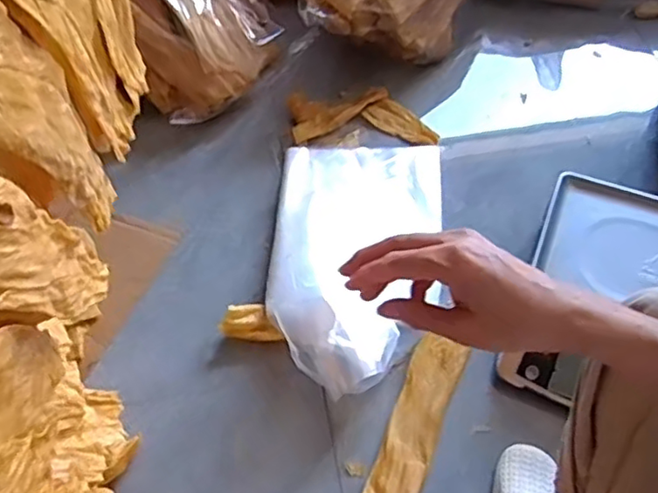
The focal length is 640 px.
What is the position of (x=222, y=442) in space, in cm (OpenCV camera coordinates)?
(-14.0, 26.3, 85.6)

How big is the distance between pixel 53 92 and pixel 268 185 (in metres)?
0.75

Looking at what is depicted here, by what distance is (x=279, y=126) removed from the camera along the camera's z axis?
116.6cm

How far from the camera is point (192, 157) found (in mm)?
1138

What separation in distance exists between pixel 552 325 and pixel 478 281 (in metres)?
0.05

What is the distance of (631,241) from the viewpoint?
86.5 cm

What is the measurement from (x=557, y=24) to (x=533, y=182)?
0.45 metres

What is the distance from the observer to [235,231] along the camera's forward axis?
41.98 inches

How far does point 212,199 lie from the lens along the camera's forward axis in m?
1.12

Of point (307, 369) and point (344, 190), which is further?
point (344, 190)

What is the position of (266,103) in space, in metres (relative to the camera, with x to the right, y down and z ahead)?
(-0.113, -0.262, 1.186)

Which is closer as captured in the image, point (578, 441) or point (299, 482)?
point (578, 441)

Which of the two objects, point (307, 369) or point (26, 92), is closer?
point (26, 92)

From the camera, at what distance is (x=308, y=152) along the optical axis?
1.10 meters

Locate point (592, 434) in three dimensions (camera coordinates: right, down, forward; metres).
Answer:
(0.218, 0.156, 0.509)

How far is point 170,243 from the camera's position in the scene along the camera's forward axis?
1.04m

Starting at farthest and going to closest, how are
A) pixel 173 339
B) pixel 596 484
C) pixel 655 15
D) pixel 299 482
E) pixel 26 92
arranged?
pixel 655 15, pixel 173 339, pixel 299 482, pixel 596 484, pixel 26 92

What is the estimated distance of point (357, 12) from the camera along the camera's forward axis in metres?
1.13

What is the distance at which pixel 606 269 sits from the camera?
0.86 m

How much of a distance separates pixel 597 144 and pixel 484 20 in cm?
45.2

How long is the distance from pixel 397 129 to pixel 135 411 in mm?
643

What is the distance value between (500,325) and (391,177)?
0.68 metres

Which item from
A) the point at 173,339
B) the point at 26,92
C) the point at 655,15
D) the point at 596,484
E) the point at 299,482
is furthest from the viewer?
the point at 655,15
